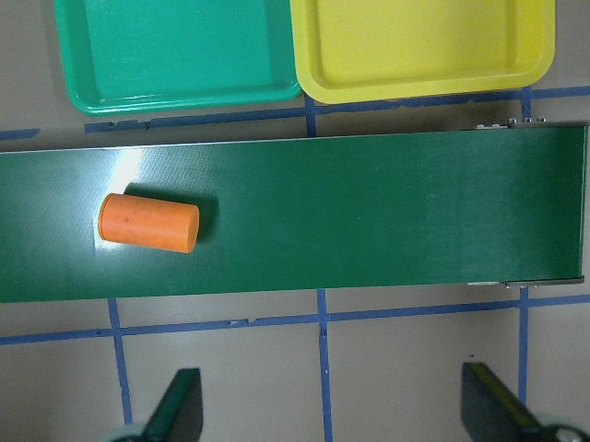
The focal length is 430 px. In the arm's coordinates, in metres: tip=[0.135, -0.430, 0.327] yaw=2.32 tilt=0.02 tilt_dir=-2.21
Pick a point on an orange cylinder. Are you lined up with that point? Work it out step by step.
Orange cylinder: pixel (130, 220)
Where the gripper would land: (311, 256)
Error right in the image: about -0.166 m
Error up in the image: about 0.041 m
Image right, in the arm's axes = (cos(yaw), sin(yaw)) = (cos(2.32), sin(2.32)) = (-0.681, 0.732)
Image up, in the arm's axes = (-sin(yaw), cos(yaw)) = (-0.732, -0.681)
Move = error right * image right + error up * image up = -0.166 * (-0.681, 0.732) + 0.041 * (-0.732, -0.681) = (0.083, -0.149) m
Goal = tip + move = (0.135, -0.430) + (0.083, -0.149) = (0.218, -0.579) m
Length of the move = sqrt(0.083^2 + (-0.149)^2) = 0.171 m
Lined up (within 0.02 m)? 0.171 >= 0.02, so no
